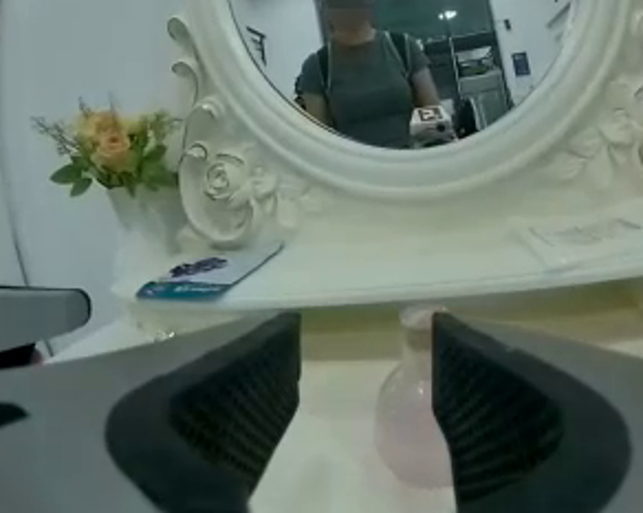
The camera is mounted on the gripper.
Q: depth from camera for the spot at <472, 263>
(in cm)
A: ~26.5 cm
Q: Camera-to-spot at <238, 168> range in cm?
A: ~38.7 cm
Q: Between the container at <408, 430> and the spot at <456, 60>, what's closest to the camera?
A: the container at <408, 430>
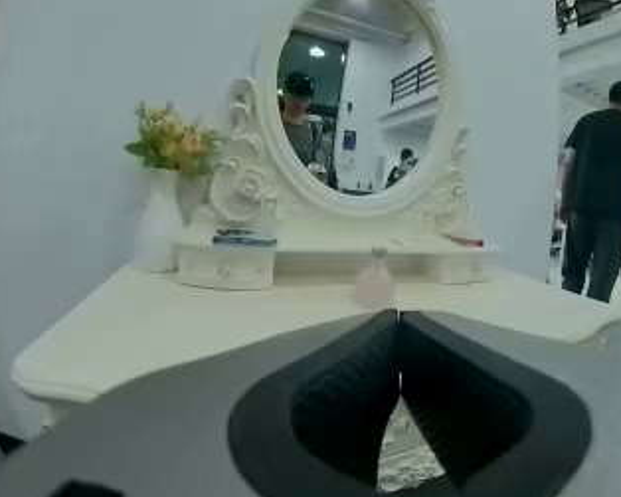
Q: depth from camera for the spot at <206, 309>
(in cm)
A: ~49.4 cm
Q: Camera-to-spot at <479, 377> range in cm?
A: ~7.0 cm
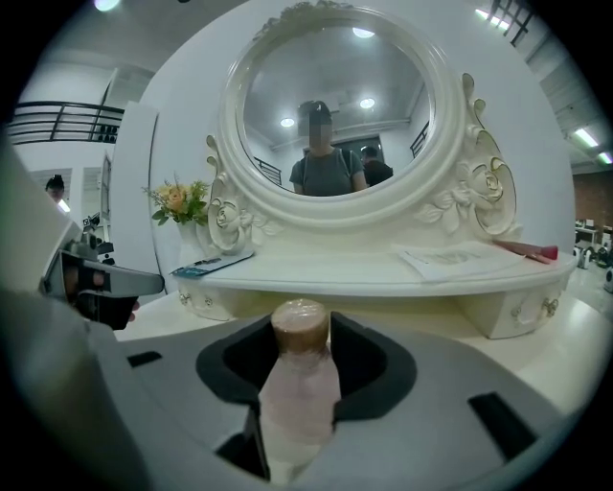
Q: depth from camera for the spot at <366, 285>
(in cm)
A: ~12.2 cm
Q: Camera-to-spot at <333, 263> range in cm?
A: ~20.0 cm
